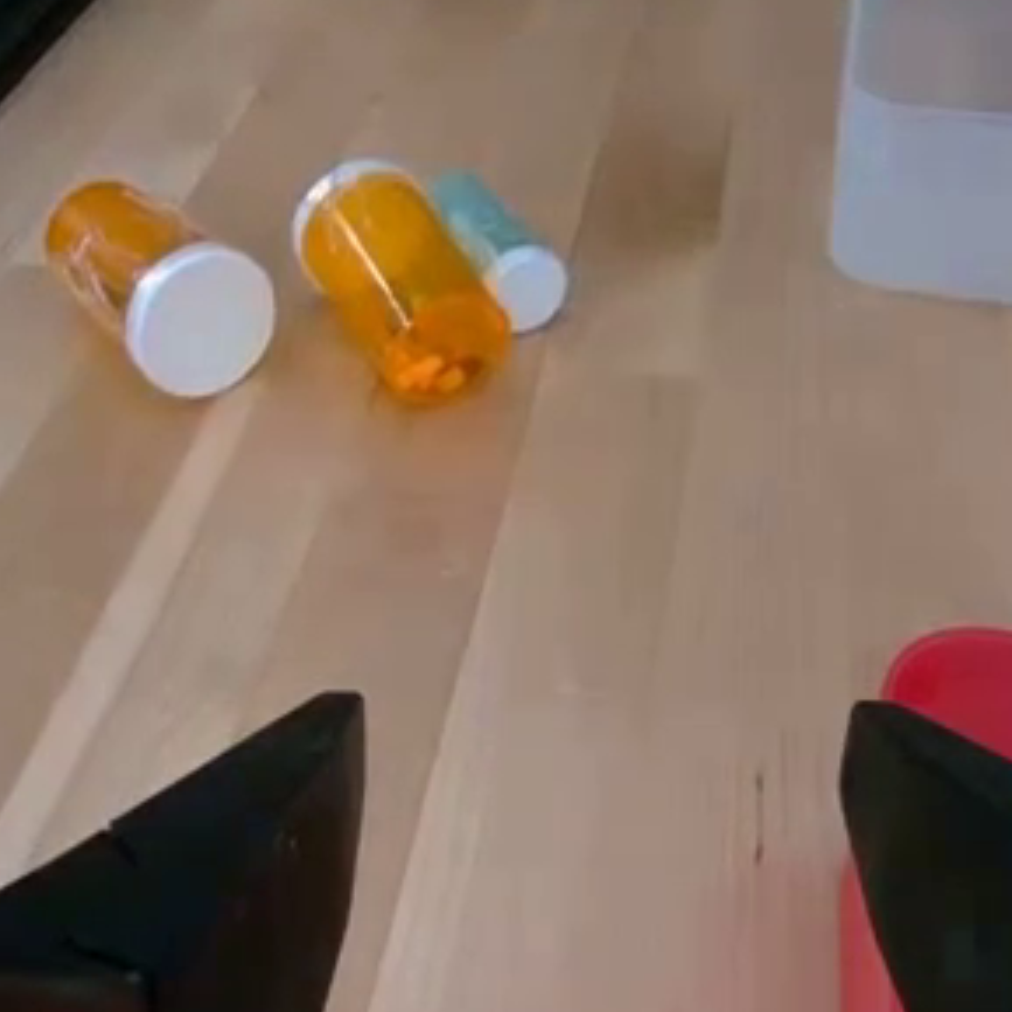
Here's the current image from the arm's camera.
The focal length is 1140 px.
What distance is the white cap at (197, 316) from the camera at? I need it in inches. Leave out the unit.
12.8
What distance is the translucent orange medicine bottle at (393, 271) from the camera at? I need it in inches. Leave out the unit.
13.0
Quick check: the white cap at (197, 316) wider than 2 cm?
yes
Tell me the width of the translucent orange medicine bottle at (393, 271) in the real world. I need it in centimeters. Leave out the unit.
4.1
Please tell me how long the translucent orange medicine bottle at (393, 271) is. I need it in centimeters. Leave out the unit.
7.8
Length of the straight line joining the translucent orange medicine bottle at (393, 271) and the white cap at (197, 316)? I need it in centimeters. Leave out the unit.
5.8
